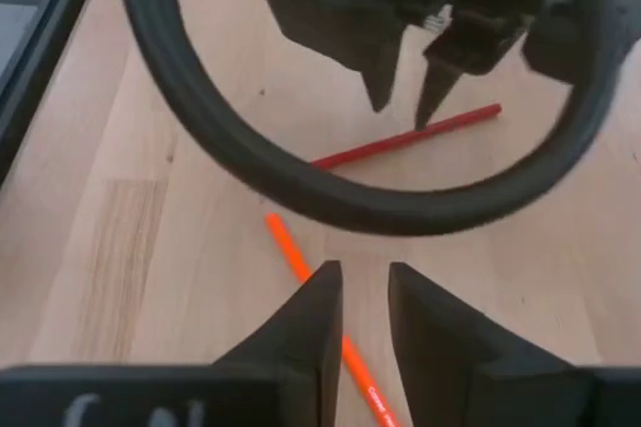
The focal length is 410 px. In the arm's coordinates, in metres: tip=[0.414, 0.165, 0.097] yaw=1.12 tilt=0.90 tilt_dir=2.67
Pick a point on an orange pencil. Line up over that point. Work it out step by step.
Orange pencil: pixel (359, 370)
Going straight down, the gripper lands at: (345, 366)
Error right in the image ≈ 0.007 m
Error up in the image ≈ -0.002 m
Image right, in the arm's axes = (cos(yaw), sin(yaw)) = (cos(1.12), sin(1.12)) = (0.436, 0.900)
Image up, in the arm's axes = (-sin(yaw), cos(yaw)) = (-0.900, 0.436)
Move = error right × image right + error up × image up = 0.007 × (0.436, 0.900) + (-0.002) × (-0.900, 0.436) = (0.005, 0.005) m
Target = tip + move = (0.414, 0.165) + (0.005, 0.005) = (0.419, 0.170) m
Length of the move = √(0.005² + 0.005²) = 0.007 m
Already lined up (within 0.02 m)? 0.007 < 0.02, so yes
